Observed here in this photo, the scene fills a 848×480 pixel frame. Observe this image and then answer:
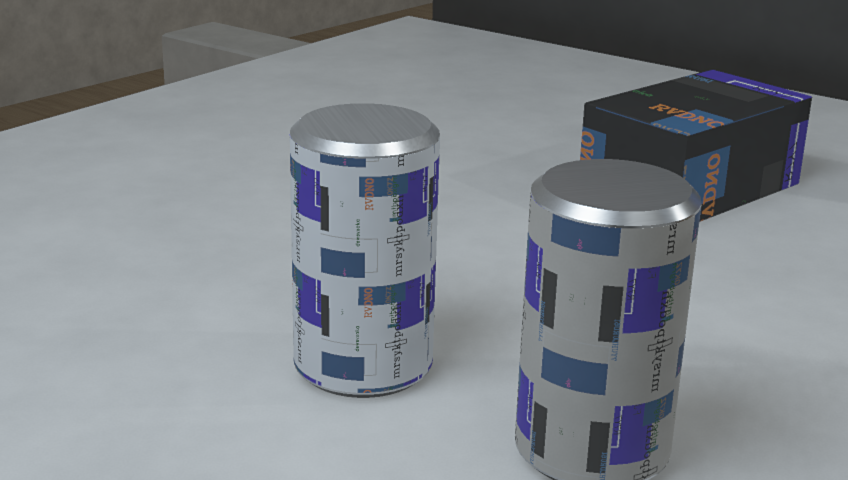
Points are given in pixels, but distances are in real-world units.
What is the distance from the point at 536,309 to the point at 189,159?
0.429m

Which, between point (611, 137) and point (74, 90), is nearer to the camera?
point (611, 137)

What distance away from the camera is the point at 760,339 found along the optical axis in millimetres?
632

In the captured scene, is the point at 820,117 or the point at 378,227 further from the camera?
the point at 820,117

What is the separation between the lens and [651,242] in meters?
0.460

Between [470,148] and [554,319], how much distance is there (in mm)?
424

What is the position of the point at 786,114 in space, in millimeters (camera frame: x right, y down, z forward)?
(234, -81, 804)

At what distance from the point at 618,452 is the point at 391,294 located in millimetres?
121

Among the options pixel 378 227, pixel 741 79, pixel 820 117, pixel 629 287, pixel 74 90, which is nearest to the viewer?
pixel 629 287

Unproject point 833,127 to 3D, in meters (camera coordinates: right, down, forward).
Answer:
(0.316, -0.087, 0.962)

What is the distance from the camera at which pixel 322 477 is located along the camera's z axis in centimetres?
51.0

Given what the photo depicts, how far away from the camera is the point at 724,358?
61.3 cm

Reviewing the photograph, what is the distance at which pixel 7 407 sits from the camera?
21.79 inches

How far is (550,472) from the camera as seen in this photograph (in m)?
0.507

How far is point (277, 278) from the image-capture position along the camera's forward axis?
0.684 m

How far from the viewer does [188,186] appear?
810mm

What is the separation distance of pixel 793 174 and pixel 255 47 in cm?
108.5
